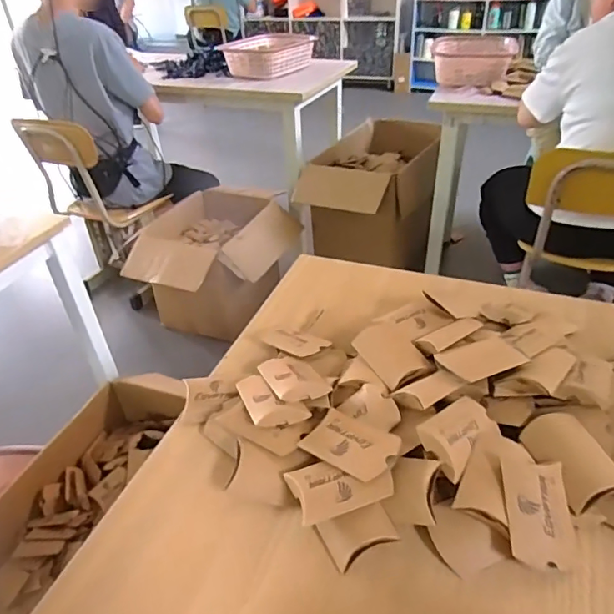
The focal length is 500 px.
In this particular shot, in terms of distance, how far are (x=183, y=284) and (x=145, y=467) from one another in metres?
1.117

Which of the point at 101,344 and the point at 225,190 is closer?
the point at 101,344

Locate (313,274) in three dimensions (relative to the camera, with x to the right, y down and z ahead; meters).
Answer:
(0.010, -0.051, 0.771)

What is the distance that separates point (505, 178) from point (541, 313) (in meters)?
1.022

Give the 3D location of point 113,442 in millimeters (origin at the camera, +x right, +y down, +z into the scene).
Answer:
(-438, 307, 1122)

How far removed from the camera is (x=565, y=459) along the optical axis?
0.440 m

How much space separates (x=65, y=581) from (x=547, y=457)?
1.383ft

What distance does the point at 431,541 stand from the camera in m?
0.411

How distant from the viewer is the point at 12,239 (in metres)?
0.885

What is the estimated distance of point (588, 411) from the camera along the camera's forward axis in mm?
475

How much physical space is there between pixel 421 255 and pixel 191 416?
1.487 meters

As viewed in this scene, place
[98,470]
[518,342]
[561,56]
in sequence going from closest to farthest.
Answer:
1. [518,342]
2. [98,470]
3. [561,56]

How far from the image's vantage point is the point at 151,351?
1.674 m

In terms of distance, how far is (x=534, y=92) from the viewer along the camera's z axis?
1.253 meters

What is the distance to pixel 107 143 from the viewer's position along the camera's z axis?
169.4 centimetres

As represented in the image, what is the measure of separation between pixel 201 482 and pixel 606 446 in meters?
0.376

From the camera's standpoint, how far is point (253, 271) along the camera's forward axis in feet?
5.444

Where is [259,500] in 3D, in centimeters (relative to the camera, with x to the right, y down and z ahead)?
(-4.3, 17.4, 44.7)

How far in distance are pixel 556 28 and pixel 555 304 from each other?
5.085 feet

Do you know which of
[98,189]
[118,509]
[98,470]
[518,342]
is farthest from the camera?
[98,189]

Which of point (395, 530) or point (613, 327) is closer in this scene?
point (395, 530)

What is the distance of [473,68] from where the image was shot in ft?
5.008
